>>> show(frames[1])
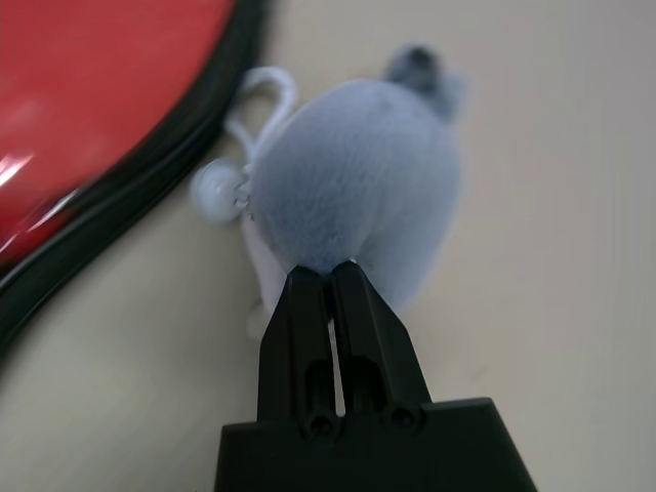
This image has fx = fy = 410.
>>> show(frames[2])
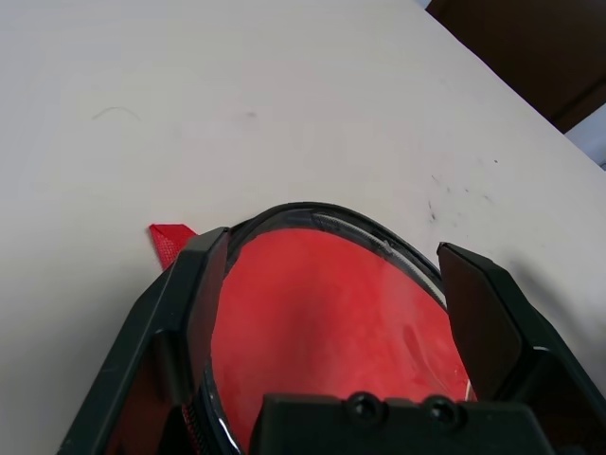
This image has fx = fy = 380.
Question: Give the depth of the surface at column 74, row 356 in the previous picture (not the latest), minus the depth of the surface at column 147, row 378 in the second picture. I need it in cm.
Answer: 8cm.

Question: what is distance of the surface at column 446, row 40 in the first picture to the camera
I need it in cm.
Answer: 19cm.

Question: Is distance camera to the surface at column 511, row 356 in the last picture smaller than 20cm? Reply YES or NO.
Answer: YES.

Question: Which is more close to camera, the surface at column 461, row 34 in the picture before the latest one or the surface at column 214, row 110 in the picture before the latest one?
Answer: The surface at column 214, row 110 in the picture before the latest one.

